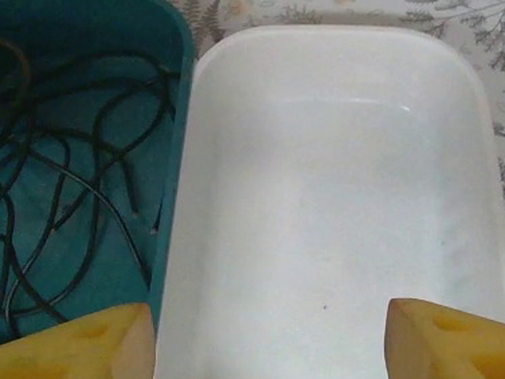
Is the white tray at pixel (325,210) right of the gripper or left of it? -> Measured against the claw, the white tray at pixel (325,210) lies right.
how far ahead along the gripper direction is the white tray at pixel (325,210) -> The approach-axis offset between the TCP and the white tray at pixel (325,210) is 7.8 inches.
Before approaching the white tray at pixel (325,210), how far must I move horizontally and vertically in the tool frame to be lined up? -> Aligning the claw with the white tray at pixel (325,210) in the gripper's frame takes 1.5 inches right and 4.2 inches down.
